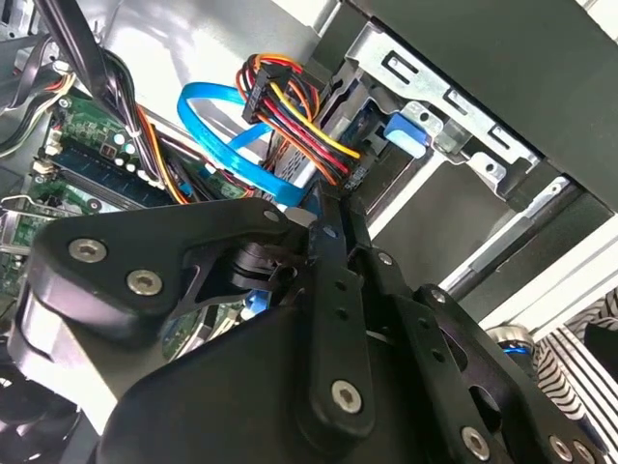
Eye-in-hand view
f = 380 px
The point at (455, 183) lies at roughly 0.231 metres from the camera.
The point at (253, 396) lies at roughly 0.066 metres from the camera.
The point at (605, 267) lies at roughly 0.385 metres from the camera.
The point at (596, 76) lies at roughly 0.120 metres from the camera.
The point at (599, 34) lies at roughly 0.113 metres from the camera.
